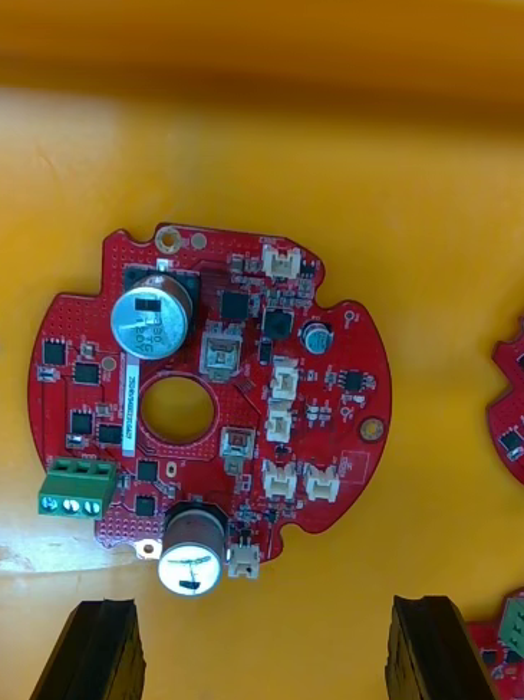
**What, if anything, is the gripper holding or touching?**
Nothing

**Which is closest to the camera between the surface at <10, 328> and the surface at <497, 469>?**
In this photo, of the surface at <10, 328> and the surface at <497, 469>, the one closer to the camera is the surface at <10, 328>.

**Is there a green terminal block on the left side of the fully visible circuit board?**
Yes, there is a green terminal block on its left side.

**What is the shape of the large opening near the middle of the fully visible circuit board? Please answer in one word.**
Round

